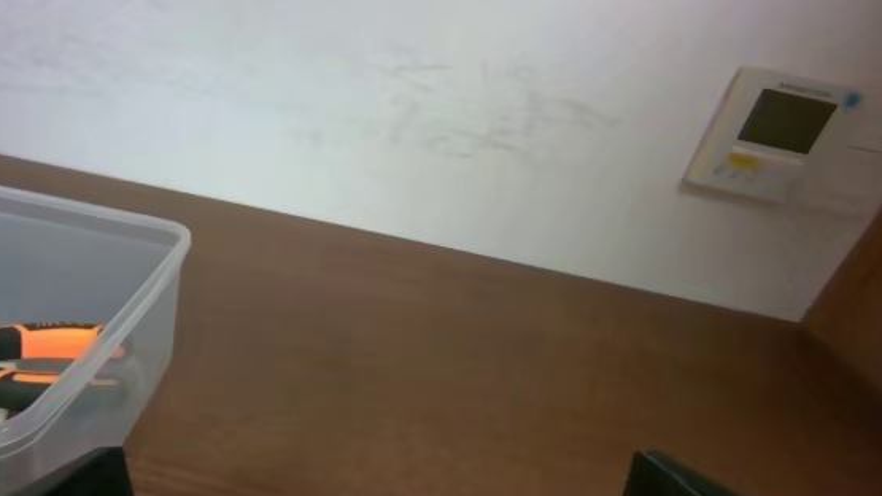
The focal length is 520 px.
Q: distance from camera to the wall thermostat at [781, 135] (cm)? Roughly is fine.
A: 53 cm
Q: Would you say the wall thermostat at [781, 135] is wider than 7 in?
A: no
